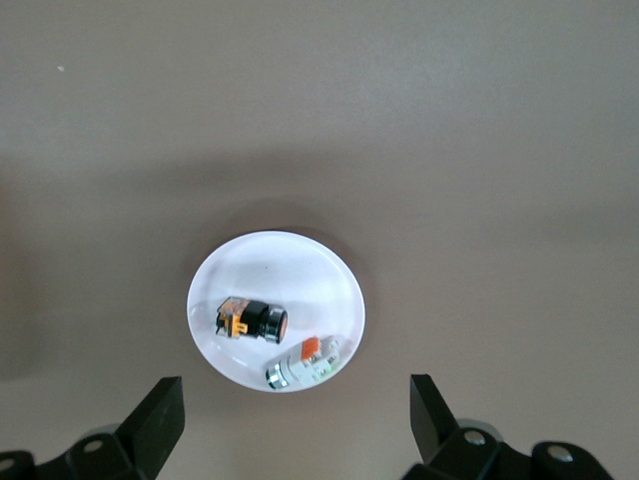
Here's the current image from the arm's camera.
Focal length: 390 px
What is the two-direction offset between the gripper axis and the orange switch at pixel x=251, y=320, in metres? Aligning the claw with the orange switch at pixel x=251, y=320 in the end effector's frame takes 0.056m to the left and 0.042m down.
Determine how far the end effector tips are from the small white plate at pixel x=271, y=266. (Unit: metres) Around 0.241m to the small white plate at pixel x=271, y=266.
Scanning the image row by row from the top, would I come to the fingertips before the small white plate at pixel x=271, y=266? No.
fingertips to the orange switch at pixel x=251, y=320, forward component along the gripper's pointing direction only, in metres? Roughly 0.211m.
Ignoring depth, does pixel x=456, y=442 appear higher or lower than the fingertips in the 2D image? Pixel x=456, y=442 is lower in the 2D image.
